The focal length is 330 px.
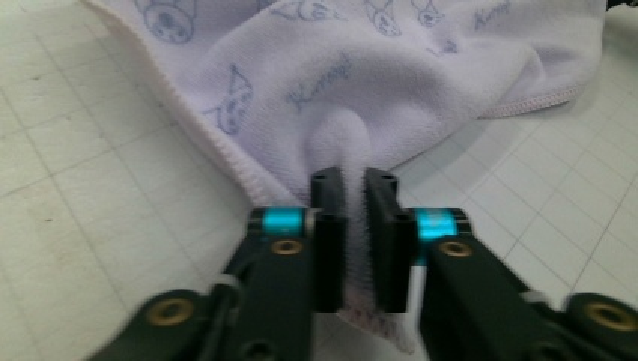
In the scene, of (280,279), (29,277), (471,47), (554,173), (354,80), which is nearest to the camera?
(280,279)

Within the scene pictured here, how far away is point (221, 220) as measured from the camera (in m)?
0.110

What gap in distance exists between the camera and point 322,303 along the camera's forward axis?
8.0 cm

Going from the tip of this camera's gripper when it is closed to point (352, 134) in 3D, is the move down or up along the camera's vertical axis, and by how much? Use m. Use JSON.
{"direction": "up", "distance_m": 0.023}

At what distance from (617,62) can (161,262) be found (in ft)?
0.993

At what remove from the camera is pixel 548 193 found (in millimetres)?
145

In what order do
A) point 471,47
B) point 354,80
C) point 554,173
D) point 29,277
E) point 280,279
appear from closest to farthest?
point 280,279 → point 29,277 → point 354,80 → point 554,173 → point 471,47

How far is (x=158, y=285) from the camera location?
0.095 m

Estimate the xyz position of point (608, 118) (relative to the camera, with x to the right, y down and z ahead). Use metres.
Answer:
(0.165, -0.036, 0.185)

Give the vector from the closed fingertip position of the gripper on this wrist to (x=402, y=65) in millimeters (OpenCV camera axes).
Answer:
(23, -53, 15)

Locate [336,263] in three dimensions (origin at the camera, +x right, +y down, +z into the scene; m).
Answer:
(0.004, 0.020, 0.079)

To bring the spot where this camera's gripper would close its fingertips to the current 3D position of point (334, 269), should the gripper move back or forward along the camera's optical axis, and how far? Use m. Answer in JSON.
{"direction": "back", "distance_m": 0.035}

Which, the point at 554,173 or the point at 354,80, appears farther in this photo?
the point at 554,173

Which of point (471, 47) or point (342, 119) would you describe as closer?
point (342, 119)

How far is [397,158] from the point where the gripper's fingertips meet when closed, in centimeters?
2.8

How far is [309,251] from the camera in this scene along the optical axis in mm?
69

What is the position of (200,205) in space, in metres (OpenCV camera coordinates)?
(-0.040, 0.009, 0.111)

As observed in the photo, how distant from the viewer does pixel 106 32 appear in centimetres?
14.8

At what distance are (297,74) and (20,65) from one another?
0.364 feet

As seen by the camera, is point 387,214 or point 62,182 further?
point 62,182

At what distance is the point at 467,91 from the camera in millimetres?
143

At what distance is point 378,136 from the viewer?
12.4 cm

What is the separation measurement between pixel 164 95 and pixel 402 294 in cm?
9.2

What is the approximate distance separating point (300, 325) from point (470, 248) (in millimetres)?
41

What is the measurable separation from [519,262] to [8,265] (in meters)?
0.166

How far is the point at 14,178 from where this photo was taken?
4.10 inches

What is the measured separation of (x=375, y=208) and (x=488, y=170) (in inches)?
3.36
